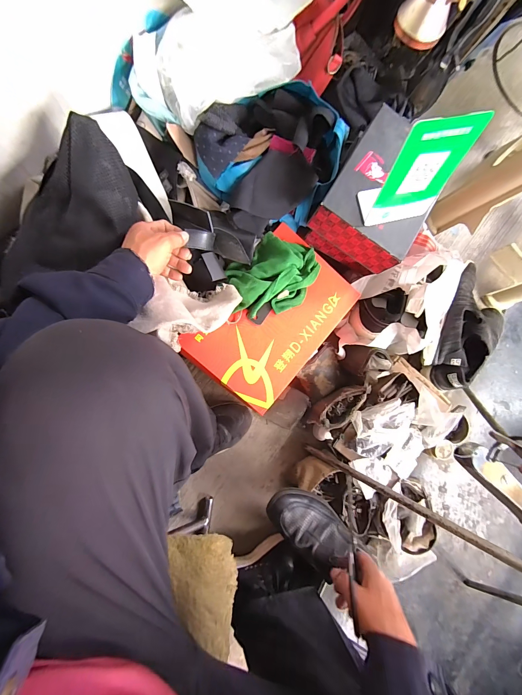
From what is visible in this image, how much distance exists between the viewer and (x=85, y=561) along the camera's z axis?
215 mm

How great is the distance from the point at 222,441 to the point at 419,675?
0.405m

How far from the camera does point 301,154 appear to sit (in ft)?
1.558

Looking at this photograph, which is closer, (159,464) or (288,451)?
(159,464)

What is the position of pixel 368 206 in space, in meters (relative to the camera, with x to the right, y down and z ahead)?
(0.177, -0.233, 0.487)

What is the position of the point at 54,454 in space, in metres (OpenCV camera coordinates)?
(-0.126, 0.066, 0.180)

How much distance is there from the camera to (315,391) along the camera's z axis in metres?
0.654

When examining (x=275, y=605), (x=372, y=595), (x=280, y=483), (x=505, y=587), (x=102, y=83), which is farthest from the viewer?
(x=505, y=587)

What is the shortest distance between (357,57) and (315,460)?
0.906 meters

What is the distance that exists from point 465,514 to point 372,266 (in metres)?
0.678

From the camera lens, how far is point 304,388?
2.159 ft

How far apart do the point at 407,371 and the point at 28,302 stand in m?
0.696

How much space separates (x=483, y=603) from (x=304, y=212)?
1013mm

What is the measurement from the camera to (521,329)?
0.814 metres

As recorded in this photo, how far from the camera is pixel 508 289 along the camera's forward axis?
0.730 meters

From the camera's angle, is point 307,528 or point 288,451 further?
point 288,451

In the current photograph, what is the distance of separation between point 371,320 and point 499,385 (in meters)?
0.446

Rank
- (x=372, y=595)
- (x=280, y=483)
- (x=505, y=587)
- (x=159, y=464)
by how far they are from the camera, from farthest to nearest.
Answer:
1. (x=505, y=587)
2. (x=280, y=483)
3. (x=372, y=595)
4. (x=159, y=464)

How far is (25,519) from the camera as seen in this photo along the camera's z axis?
187 millimetres

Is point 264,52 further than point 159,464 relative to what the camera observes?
Yes

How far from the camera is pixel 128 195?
1.453ft

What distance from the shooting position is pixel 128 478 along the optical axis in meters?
0.208

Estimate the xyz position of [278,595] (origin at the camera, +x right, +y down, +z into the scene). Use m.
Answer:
(0.033, 0.463, 0.551)
